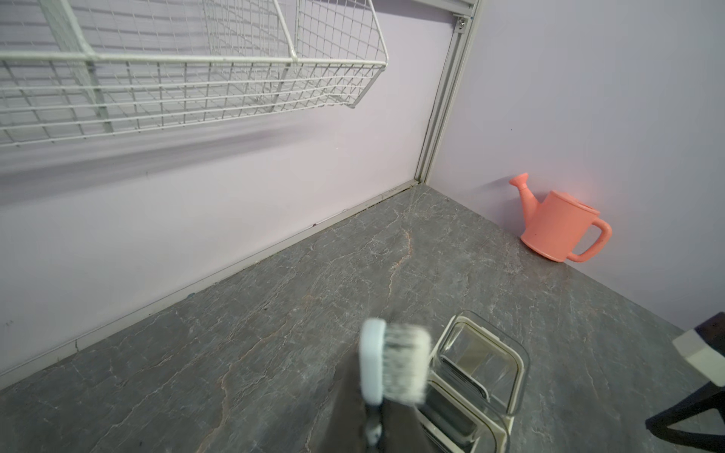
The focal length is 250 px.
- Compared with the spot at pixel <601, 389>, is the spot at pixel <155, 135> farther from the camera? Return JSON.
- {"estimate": false}
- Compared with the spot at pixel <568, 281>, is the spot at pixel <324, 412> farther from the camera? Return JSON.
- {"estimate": false}
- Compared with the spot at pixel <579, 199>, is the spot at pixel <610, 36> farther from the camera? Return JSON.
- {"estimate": false}
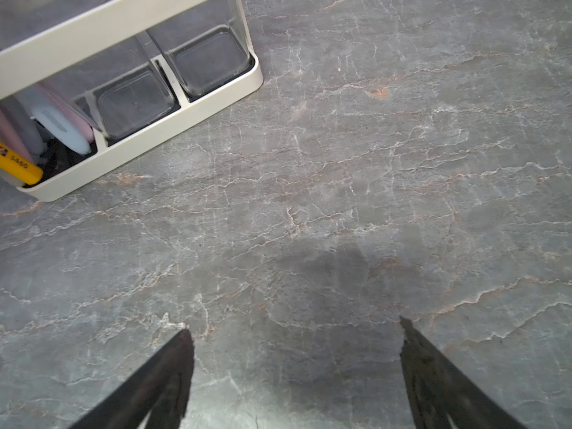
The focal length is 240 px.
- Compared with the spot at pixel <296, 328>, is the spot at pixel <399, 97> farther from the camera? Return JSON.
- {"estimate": true}
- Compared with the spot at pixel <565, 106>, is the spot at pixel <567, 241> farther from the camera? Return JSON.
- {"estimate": false}
